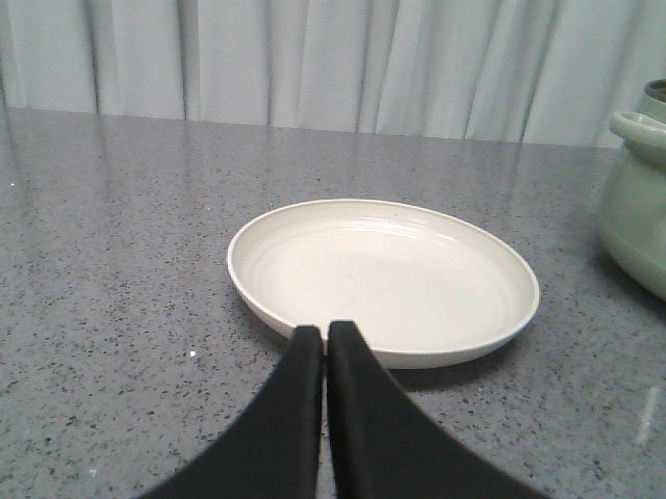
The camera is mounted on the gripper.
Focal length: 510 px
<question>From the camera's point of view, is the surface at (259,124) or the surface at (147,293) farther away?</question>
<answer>surface at (259,124)</answer>
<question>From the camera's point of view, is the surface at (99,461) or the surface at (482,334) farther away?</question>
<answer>surface at (482,334)</answer>
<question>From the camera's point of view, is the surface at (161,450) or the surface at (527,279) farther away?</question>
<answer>surface at (527,279)</answer>
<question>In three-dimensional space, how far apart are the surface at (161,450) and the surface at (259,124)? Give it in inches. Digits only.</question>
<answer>22.7</answer>
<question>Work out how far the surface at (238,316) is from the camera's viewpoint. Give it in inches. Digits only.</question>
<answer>12.4</answer>
